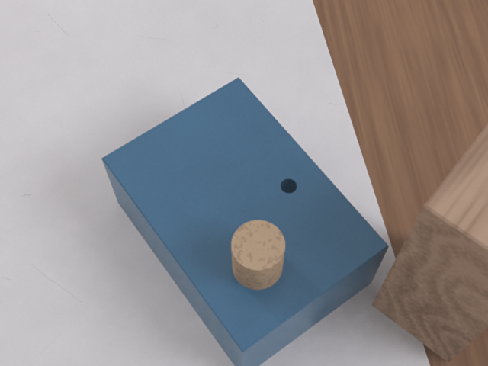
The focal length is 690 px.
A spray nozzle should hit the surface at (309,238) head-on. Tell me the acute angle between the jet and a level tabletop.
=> 90 degrees
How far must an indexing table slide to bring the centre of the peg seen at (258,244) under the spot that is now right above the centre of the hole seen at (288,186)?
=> 4.0 cm
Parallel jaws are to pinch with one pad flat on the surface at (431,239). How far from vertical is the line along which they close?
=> 90 degrees
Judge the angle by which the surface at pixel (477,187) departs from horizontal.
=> 0 degrees
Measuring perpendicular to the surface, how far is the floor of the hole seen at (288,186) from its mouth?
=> 0.8 cm
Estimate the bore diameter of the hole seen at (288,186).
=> 0.7 cm
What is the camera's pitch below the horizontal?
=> 62 degrees
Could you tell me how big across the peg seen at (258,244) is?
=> 2.1 cm
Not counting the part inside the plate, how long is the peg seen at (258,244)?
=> 2.2 cm
